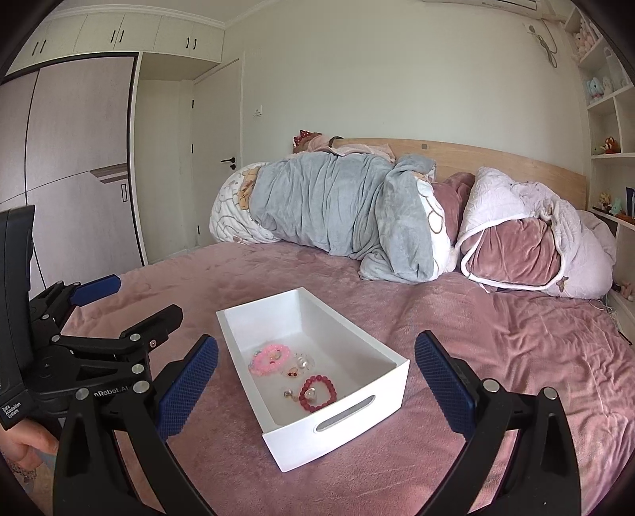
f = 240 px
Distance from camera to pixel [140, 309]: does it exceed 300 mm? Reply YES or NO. YES
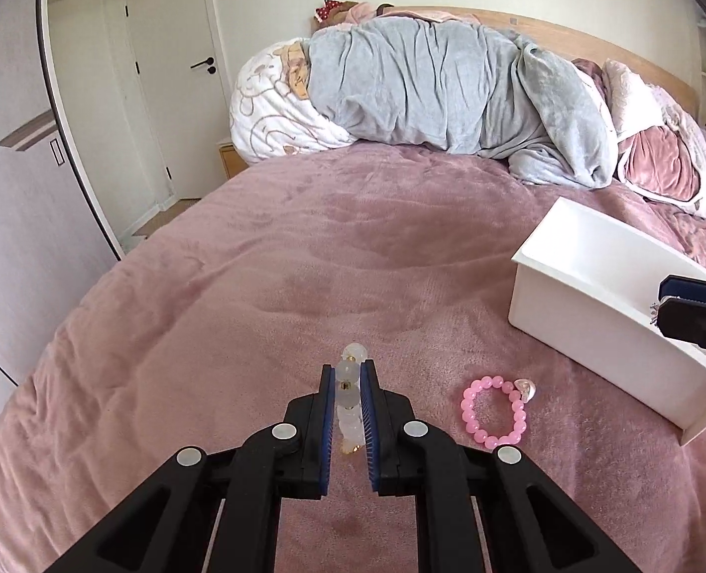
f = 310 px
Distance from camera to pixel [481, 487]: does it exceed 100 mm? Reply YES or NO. NO
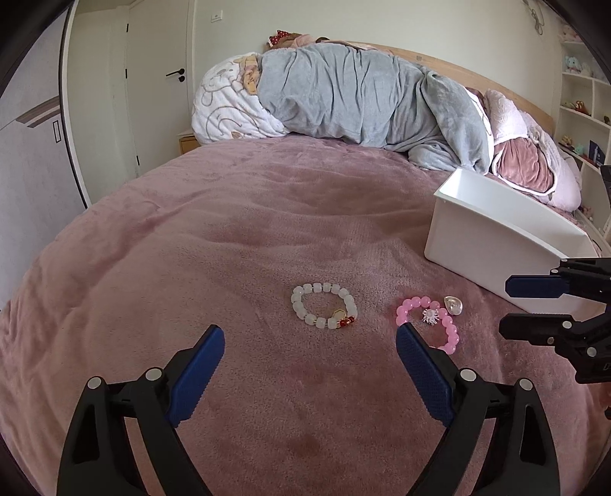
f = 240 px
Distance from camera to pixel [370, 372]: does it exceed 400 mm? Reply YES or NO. NO
